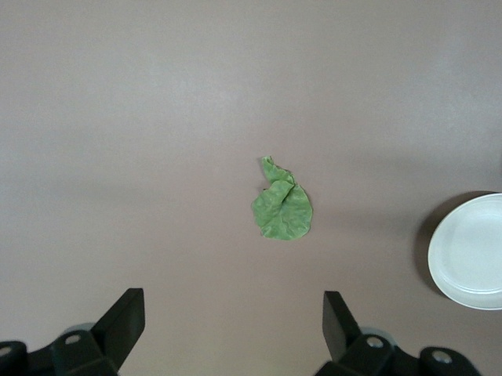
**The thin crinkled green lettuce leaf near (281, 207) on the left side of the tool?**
No.

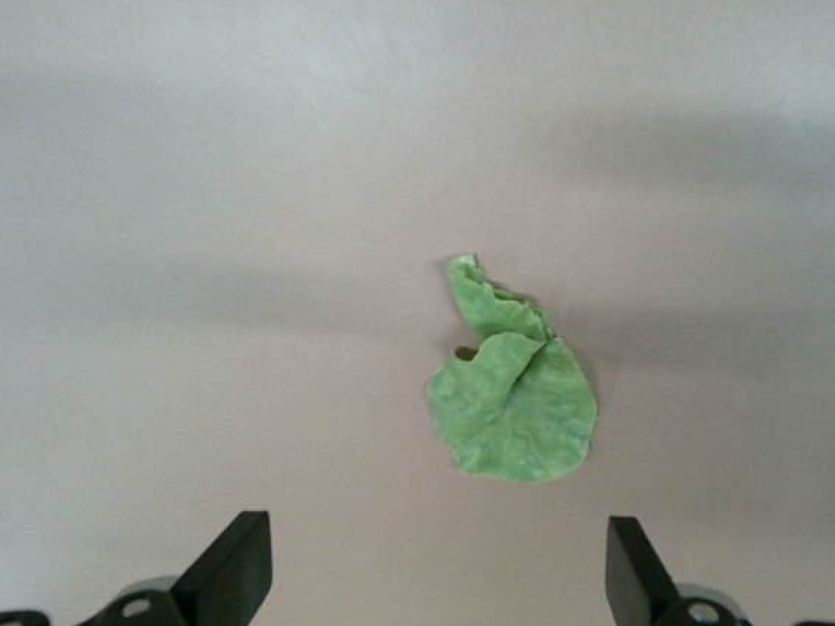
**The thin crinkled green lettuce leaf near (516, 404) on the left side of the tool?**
No.

